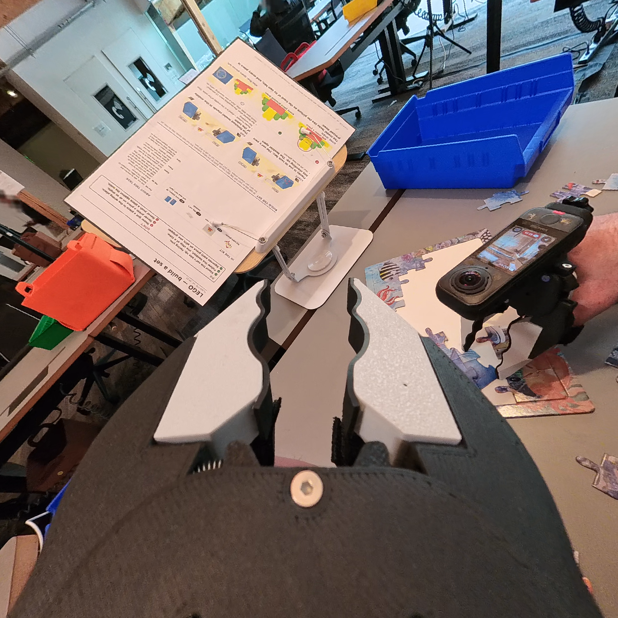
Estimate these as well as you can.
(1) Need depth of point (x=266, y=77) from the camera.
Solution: 0.49 metres
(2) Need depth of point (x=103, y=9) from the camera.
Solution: 4.97 metres
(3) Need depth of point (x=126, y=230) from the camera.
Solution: 0.42 metres
